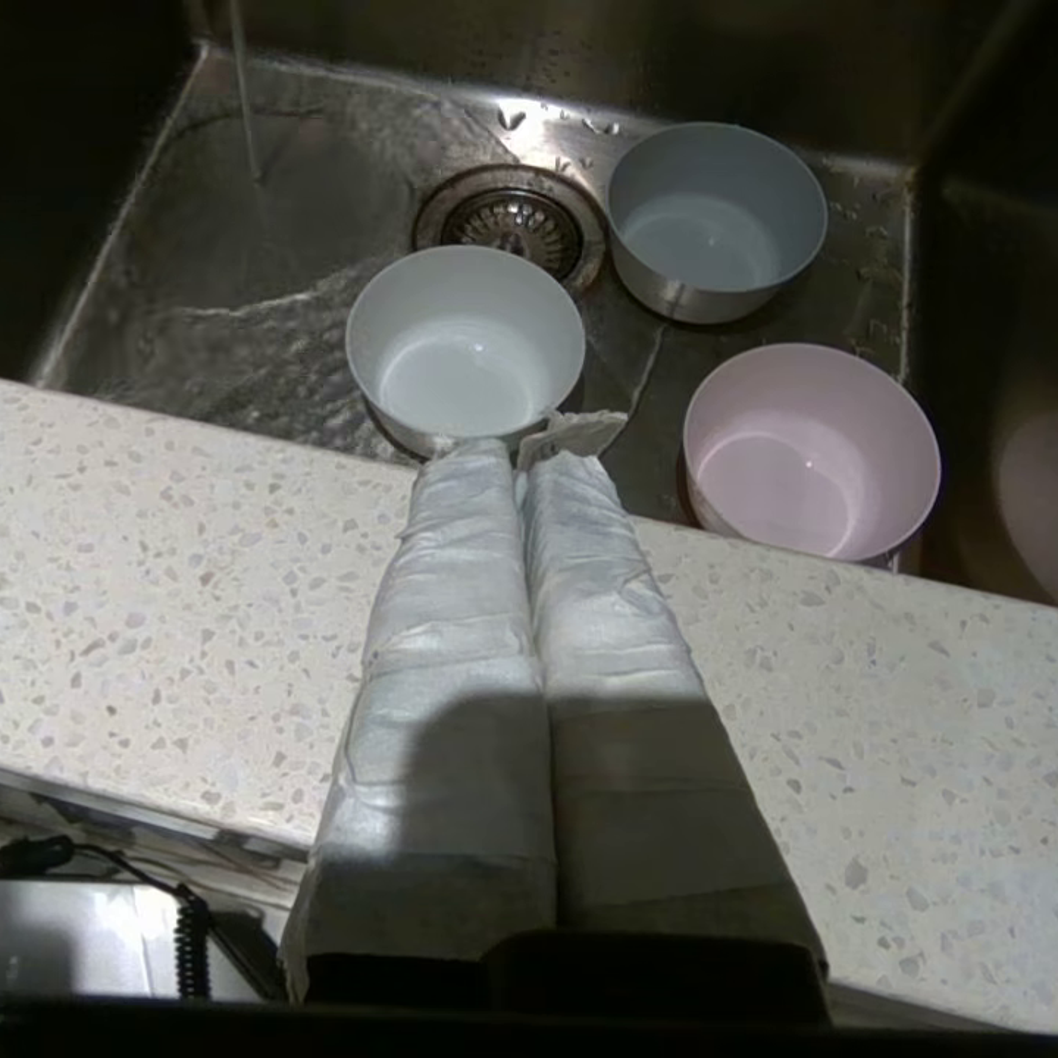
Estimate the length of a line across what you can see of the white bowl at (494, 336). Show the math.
Actual span ≈ 12.8 cm
Edges: (350, 370), (581, 317)
Apparent span = √((581 − 350)² + (370 − 317)²) = 237 px
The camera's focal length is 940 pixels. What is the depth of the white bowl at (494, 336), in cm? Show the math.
Distance = focal length × actual span / apparent span = 940 × 12.8 / 237 = 50.8 cm
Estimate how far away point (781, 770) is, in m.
0.211
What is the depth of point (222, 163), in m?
0.600
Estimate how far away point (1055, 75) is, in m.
0.449
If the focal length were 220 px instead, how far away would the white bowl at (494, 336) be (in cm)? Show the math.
Distance = focal length × actual span / apparent span = 220 × 12.8 / 237 = 11.9 cm
